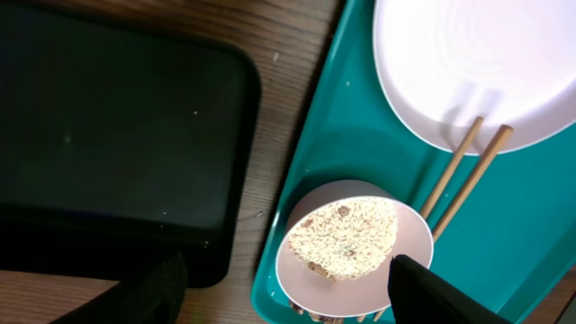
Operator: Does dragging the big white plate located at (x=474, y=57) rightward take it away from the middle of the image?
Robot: Yes
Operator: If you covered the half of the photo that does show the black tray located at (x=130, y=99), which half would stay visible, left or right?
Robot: Right
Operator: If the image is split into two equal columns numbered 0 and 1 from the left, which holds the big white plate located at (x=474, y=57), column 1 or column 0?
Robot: Column 1
